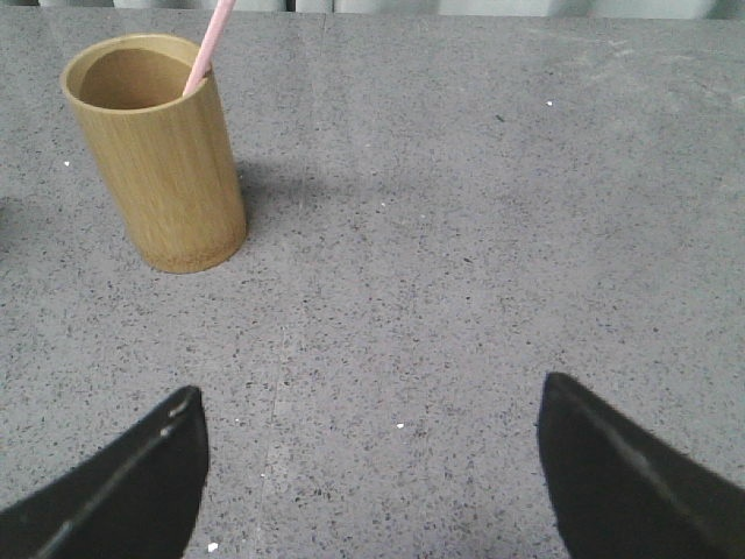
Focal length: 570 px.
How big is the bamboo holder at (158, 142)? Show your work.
Actual size ≈ 14.7 cm
Edges: (118, 38), (219, 263)
Size in the image = √((219 - 118)² + (263 - 38)²) = 247 px
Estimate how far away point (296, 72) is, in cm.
55.5
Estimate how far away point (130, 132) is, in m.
0.30
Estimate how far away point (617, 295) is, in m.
0.38
